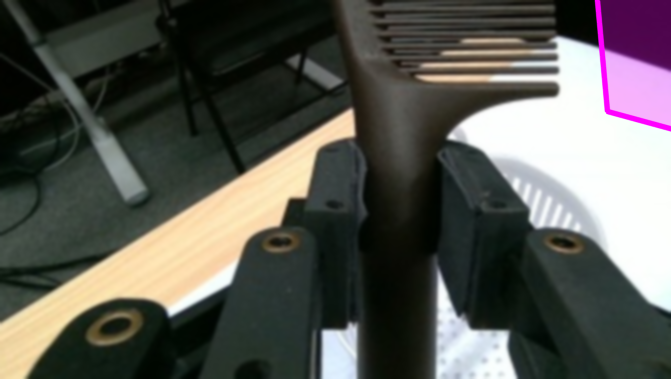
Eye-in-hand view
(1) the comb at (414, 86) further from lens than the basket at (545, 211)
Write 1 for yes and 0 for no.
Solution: 0
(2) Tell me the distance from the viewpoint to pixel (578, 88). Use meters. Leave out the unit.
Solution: 0.418
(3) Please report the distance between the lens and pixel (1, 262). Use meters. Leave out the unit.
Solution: 1.277
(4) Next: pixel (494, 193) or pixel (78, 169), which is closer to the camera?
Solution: pixel (494, 193)
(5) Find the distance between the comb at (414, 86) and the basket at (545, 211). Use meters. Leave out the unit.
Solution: 0.166
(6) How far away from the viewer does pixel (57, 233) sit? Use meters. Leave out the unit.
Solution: 1.322
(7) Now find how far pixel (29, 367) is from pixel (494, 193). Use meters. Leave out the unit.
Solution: 0.365
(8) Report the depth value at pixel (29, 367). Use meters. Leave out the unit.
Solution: 0.325
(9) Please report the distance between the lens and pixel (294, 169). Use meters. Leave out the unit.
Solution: 0.429
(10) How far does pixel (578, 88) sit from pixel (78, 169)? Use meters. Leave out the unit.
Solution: 1.542
